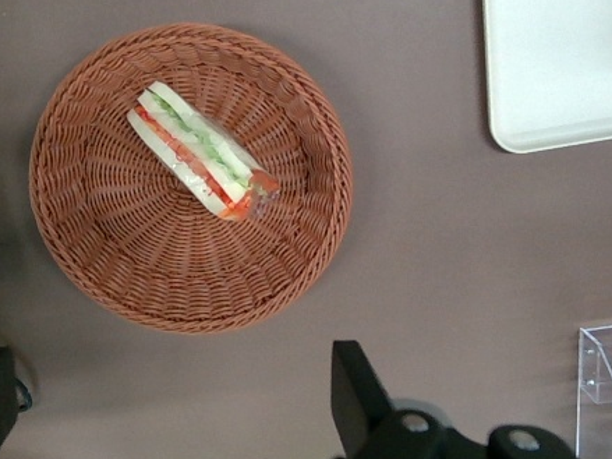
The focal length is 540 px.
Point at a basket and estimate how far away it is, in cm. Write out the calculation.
Pixel: (85, 232)
Endpoints: (29, 178), (350, 178)
Span in the image = 350 - 29 = 321 px
Physical span ≈ 28.9 cm
Distance = focal length * physical span / span in the image = 540 * 28.9 / 321 = 48.6 cm
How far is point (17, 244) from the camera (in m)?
0.56
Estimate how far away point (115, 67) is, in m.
0.47
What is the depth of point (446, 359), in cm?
60.7
